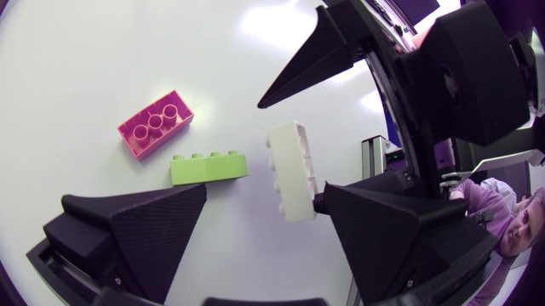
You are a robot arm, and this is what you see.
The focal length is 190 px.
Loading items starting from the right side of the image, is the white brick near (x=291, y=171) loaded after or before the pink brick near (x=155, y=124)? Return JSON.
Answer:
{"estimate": "before"}
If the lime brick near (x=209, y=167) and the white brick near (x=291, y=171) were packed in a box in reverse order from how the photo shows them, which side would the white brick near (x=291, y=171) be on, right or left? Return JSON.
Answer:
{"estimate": "left"}
